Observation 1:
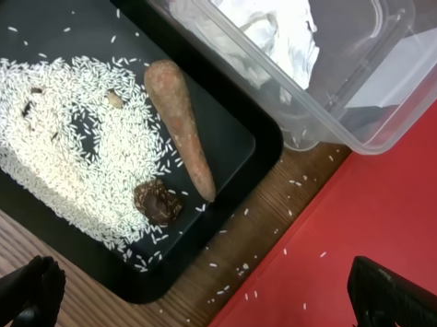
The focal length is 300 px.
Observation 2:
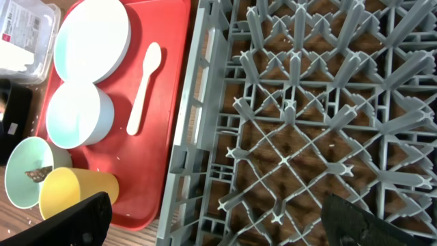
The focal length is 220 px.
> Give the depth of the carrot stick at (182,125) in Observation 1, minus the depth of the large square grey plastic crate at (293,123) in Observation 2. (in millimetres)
-38
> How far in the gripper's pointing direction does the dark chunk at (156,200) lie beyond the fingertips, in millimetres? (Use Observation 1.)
138
